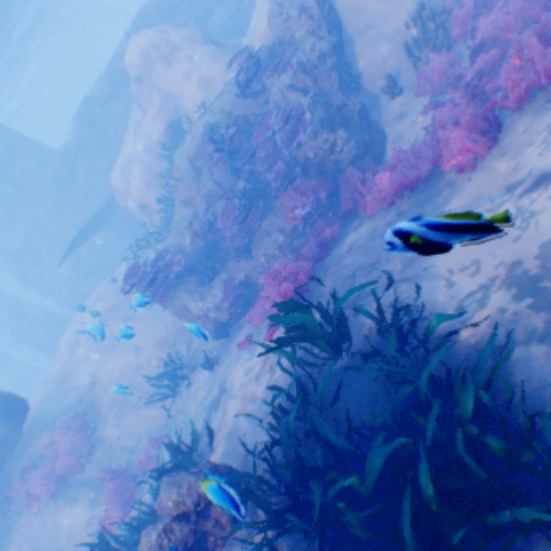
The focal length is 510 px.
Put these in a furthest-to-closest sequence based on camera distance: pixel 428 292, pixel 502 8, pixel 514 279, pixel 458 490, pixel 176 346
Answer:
pixel 176 346
pixel 502 8
pixel 428 292
pixel 514 279
pixel 458 490

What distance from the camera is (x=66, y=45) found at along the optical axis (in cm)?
5764

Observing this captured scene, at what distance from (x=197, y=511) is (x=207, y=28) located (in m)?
22.9

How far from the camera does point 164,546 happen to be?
658 cm

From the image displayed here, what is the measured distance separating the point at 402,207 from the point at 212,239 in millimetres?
6799

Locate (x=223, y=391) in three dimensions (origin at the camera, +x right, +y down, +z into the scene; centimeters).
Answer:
(-101, 236, 1021)

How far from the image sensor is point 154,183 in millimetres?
19785

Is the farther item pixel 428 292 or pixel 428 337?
pixel 428 292

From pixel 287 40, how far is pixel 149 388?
10446mm

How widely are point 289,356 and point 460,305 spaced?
93.5 inches

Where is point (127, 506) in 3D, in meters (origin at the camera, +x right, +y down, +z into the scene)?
(-3.59, 5.71, 12.47)

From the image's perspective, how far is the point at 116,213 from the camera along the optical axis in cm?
2875

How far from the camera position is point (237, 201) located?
12.3 m

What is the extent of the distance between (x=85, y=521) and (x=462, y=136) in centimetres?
1307

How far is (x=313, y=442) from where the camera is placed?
655 centimetres

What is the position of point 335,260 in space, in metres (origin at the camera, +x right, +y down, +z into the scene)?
(1.13, -0.25, 9.41)

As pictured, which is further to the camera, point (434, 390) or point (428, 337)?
point (428, 337)

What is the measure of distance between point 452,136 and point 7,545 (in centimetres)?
1537

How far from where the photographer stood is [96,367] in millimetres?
16951

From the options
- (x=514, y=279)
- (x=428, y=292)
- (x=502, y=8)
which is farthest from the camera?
(x=502, y=8)

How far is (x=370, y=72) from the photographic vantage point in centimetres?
1340

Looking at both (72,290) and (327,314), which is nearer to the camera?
(327,314)

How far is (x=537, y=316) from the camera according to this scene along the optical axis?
543 centimetres
